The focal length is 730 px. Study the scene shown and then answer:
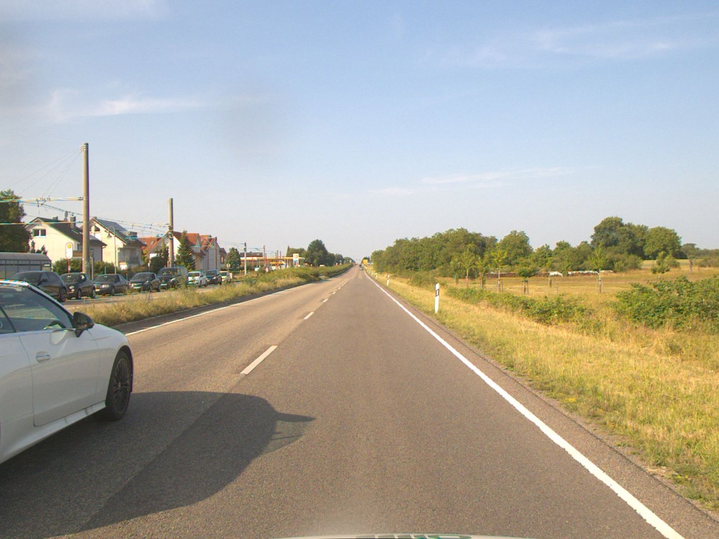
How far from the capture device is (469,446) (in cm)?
660

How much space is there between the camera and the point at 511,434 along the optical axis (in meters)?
7.13

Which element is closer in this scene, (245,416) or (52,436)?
(52,436)

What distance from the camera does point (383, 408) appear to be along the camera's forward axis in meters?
8.51

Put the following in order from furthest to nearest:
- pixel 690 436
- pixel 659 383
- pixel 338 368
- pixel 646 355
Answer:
1. pixel 646 355
2. pixel 338 368
3. pixel 659 383
4. pixel 690 436

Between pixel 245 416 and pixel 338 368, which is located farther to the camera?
pixel 338 368

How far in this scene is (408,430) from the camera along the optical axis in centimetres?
730

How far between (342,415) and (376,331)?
38.5 ft

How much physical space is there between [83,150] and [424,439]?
56.6m

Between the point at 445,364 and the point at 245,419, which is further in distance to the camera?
the point at 445,364

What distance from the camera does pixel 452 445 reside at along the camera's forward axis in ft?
21.9

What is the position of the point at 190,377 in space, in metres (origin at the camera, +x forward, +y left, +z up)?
(10.72, 2.49, -1.52)

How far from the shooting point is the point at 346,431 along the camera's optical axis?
724 cm

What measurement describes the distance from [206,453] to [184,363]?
637 cm

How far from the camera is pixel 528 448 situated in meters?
6.60

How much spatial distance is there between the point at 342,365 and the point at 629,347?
29.7 feet

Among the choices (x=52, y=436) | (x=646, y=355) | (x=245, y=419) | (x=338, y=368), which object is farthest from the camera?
(x=646, y=355)

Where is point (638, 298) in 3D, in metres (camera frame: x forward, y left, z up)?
(28.13, -10.90, -1.09)

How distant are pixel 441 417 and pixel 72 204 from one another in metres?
55.7

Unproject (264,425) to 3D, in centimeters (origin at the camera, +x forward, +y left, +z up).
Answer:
(757, 99, -155)

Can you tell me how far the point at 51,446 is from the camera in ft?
18.5

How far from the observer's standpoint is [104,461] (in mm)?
6045

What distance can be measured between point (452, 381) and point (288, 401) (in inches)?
115
